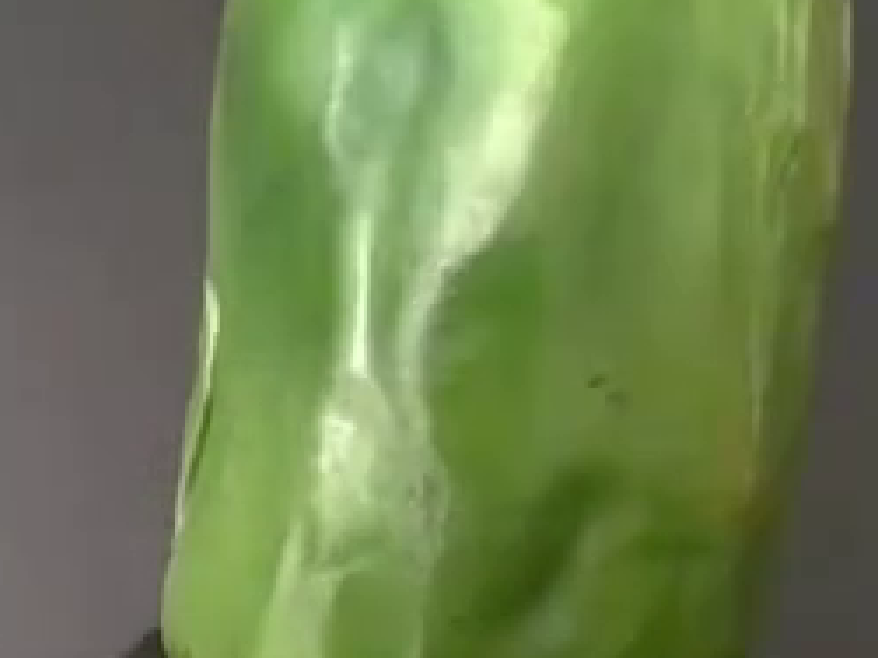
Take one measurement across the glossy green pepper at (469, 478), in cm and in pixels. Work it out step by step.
Real size ~ 4.0 cm
Edge pixels: (187, 450), (779, 509)
Size in the image = sqrt((779 - 187)**2 + (509 - 450)**2) = 595 px
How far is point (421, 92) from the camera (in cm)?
6.6
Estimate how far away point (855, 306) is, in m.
0.195
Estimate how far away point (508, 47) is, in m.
0.065
